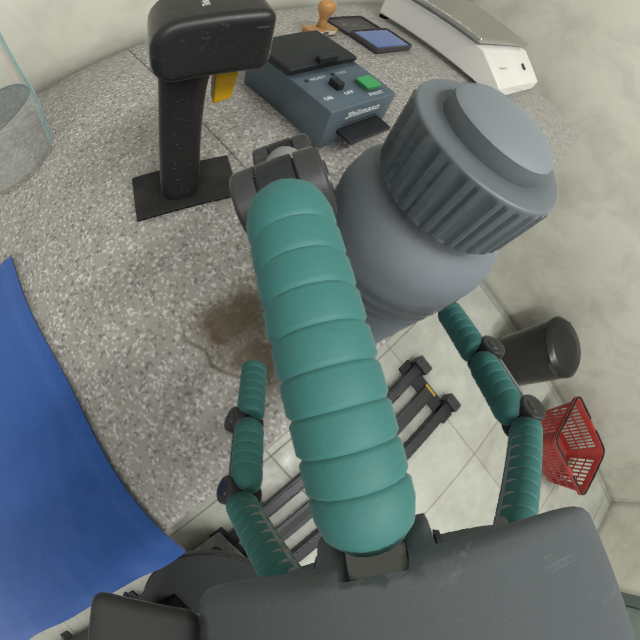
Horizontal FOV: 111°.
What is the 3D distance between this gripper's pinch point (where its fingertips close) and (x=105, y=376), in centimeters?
20.3

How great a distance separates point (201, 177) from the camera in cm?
29.6

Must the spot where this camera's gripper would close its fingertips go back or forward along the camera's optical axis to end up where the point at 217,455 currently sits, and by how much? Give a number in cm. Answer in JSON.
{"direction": "forward", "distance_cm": 6.3}

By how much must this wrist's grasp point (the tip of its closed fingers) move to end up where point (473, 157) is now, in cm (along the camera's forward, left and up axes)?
(-10.7, -3.0, 2.5)

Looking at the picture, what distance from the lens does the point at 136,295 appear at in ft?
0.838

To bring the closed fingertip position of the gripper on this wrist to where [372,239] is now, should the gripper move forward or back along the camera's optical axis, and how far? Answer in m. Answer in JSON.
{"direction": "back", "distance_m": 0.075}

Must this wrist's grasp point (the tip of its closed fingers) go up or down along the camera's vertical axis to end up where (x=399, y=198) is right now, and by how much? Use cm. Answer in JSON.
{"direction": "up", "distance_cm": 2.0}

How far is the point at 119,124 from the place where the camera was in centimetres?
29.6

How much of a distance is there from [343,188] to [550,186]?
2.70 inches

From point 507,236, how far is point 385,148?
0.044 m

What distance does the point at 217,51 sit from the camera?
14.1 cm

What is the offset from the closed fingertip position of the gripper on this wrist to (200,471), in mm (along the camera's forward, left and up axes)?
(56, 102, -135)

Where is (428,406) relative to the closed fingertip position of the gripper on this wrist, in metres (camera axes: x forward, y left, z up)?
(1.054, -0.420, -0.356)

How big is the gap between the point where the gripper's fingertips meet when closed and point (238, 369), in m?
0.126

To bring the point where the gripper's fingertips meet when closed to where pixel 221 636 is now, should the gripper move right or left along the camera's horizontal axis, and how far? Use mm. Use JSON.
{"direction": "left", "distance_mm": 24}

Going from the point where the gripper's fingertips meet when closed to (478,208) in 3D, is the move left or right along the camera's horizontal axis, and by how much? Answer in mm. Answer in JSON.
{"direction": "right", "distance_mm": 32}

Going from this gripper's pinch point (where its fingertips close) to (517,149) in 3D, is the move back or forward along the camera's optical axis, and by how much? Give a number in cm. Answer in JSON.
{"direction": "back", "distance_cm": 11.2}

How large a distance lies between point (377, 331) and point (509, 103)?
0.110 m

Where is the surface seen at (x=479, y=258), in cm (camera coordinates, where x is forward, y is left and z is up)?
(10.3, -5.4, 2.1)

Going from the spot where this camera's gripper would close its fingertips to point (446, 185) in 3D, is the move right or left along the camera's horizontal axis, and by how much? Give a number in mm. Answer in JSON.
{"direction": "right", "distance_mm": 23}
